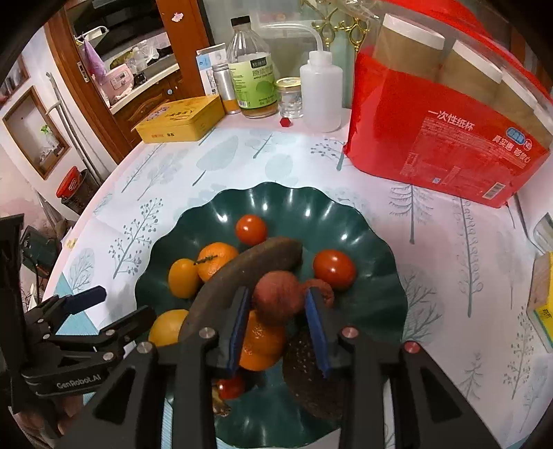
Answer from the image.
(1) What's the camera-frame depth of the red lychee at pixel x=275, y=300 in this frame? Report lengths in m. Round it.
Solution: 0.11
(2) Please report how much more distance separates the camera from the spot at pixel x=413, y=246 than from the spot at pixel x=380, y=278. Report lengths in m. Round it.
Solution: 0.03
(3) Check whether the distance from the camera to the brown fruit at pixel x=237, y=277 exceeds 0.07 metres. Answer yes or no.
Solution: Yes.
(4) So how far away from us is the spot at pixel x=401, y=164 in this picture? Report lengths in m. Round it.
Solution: 0.20
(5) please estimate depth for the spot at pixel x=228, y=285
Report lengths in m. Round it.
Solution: 0.13
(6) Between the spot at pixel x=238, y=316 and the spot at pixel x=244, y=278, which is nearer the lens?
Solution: spot at pixel x=238, y=316
